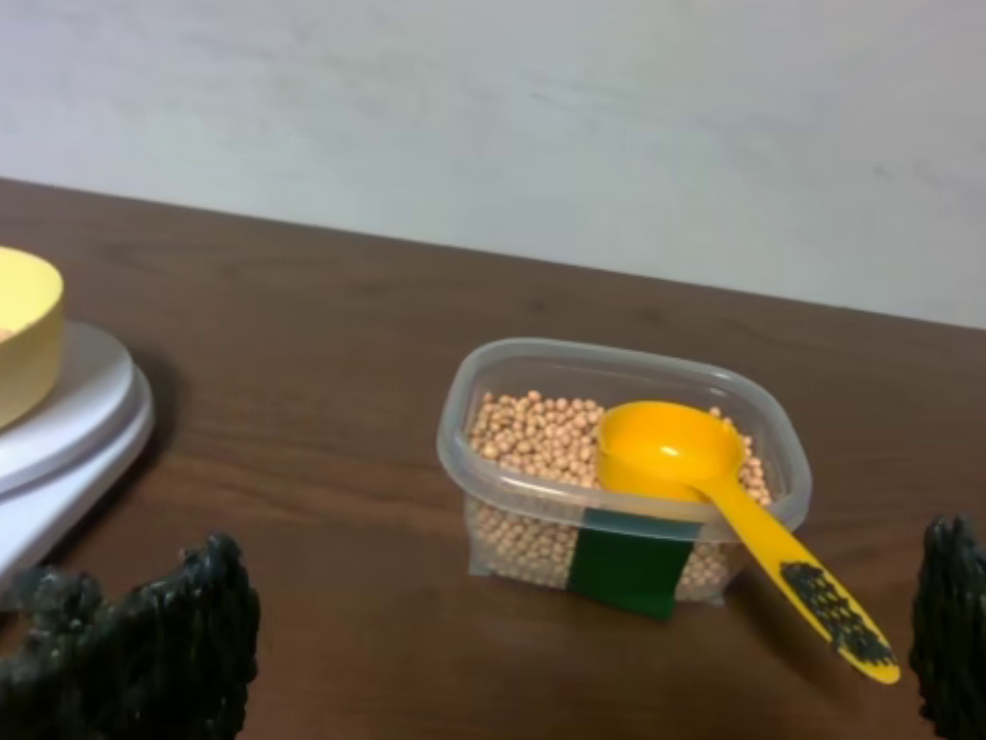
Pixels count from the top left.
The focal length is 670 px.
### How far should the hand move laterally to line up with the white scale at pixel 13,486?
0.223 m left

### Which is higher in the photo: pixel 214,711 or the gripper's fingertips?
the gripper's fingertips

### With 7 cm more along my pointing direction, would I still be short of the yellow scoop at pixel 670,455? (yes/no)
yes

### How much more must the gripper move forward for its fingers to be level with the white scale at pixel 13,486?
0.146 m

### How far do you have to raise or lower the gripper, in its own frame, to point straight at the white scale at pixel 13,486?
0.081 m down

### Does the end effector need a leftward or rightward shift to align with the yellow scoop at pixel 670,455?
right

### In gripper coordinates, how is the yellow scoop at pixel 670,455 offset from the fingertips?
0.042 m right, 0.084 m down, 0.175 m forward

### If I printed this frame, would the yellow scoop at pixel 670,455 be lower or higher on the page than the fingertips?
higher

